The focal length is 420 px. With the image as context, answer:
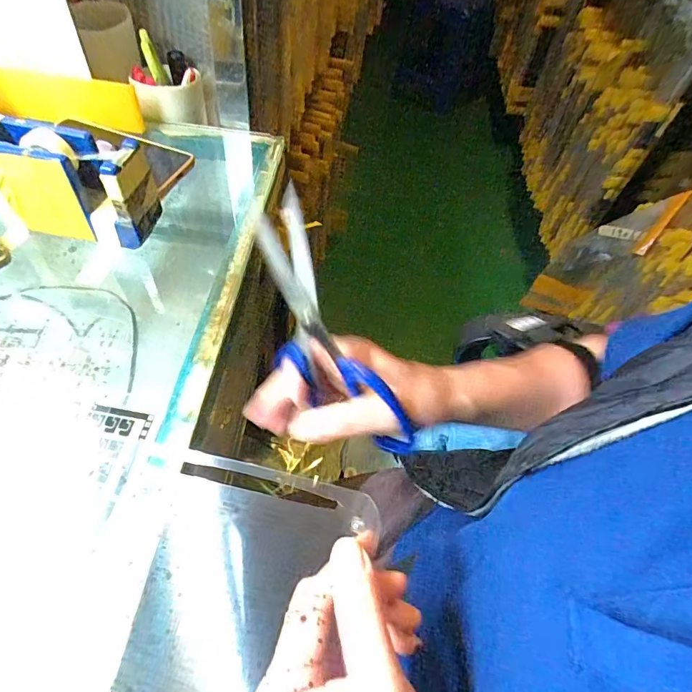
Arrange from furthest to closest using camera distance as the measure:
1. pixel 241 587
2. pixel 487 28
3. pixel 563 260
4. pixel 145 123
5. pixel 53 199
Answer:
pixel 487 28, pixel 563 260, pixel 145 123, pixel 53 199, pixel 241 587

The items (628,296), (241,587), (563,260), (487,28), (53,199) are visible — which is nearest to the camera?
(241,587)

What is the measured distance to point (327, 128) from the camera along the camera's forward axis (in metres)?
1.14

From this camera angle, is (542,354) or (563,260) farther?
(563,260)

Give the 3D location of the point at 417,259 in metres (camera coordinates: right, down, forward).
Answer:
(0.269, -0.330, 1.605)

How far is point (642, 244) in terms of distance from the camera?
90.6 centimetres

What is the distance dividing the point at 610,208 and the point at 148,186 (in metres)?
1.19

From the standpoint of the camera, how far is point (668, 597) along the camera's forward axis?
0.550 feet

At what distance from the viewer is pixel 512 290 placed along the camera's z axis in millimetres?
1514

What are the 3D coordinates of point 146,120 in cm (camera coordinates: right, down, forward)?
(-24.2, -27.5, 49.3)

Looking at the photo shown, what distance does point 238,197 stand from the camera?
23.08 inches

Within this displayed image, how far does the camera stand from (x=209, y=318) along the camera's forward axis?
33.6 centimetres

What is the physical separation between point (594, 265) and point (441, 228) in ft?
2.38

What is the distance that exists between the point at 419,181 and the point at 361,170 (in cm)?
62.4

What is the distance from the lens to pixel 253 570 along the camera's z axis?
207 mm

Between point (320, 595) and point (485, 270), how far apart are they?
1445 mm

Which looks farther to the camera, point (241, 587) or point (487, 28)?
point (487, 28)

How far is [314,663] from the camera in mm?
185

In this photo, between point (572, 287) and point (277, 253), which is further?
point (572, 287)

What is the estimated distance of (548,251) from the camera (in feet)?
4.51

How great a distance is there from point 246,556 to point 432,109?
1.95 m

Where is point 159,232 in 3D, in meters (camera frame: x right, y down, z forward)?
(-0.275, -0.167, 0.601)

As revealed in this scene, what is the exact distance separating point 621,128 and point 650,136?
11.6cm
